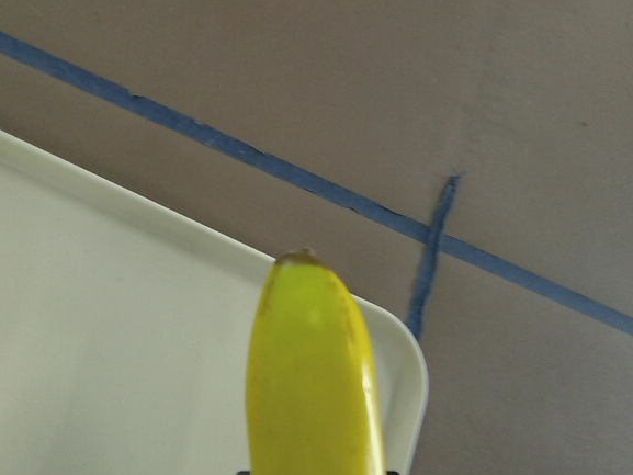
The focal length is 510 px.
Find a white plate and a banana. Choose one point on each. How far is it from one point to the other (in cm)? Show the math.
White plate: at (92, 312), depth ≈ 21.6 cm
Banana: at (312, 405), depth ≈ 12.4 cm
Offset across the image ≈ 8.8 cm
Depth offset = 21.6 − 12.4 = 9.2 cm
Total distance = √(offset across the image² + depth offset²) = √(8.8² + 9.2²) = 12.7 cm
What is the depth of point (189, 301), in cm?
22.8
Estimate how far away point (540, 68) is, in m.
0.314
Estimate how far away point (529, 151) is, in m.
0.299
